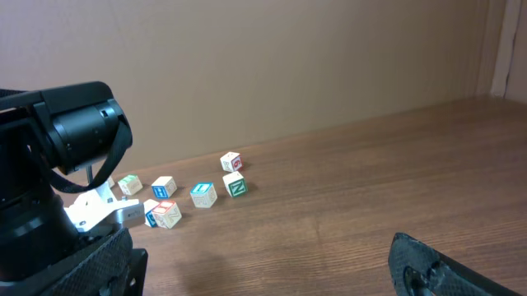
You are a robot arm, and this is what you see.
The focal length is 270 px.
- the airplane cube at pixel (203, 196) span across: 39 mm.
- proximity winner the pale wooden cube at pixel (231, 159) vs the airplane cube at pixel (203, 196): The airplane cube.
